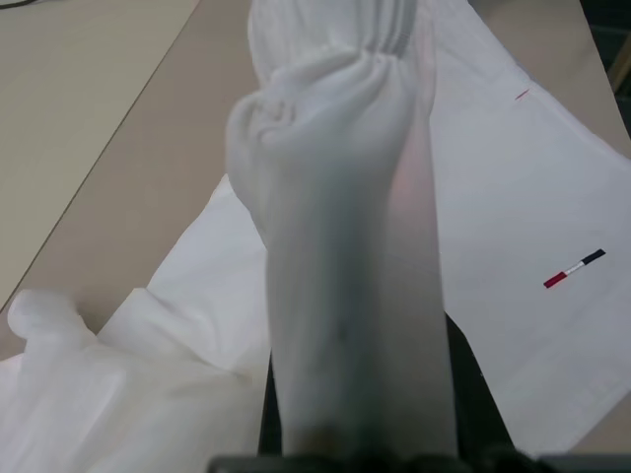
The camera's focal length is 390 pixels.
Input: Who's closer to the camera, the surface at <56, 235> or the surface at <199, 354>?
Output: the surface at <199, 354>
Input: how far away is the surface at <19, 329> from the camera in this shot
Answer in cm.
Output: about 19.1 cm
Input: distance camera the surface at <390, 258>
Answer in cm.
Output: about 7.9 cm
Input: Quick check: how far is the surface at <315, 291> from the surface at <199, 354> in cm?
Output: about 17.2 cm
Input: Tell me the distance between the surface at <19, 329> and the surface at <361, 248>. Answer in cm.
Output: about 19.7 cm
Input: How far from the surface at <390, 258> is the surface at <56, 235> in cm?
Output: about 29.8 cm
